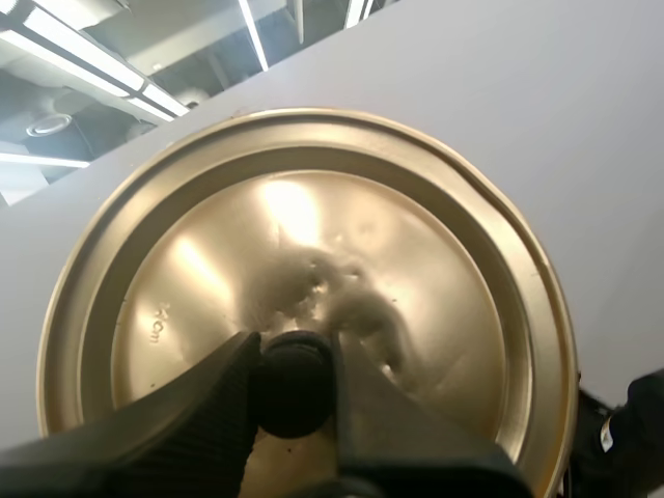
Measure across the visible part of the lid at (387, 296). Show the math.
Actual span ≈ 16.4 cm
Edges: (70, 256), (568, 319)
Span in the image = √((568 - 70)² + (319 - 256)²) = 502 px
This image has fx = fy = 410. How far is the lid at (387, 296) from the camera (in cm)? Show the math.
Distance from the camera = focal length × actual span / span in the image = 410 × 16.4 / 502 = 13.4 cm
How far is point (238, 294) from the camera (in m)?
0.143
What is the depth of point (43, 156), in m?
2.770
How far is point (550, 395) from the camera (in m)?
0.126
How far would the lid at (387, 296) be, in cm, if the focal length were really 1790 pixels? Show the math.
Distance from the camera = focal length × actual span / span in the image = 1790 × 16.4 / 502 = 58.5 cm
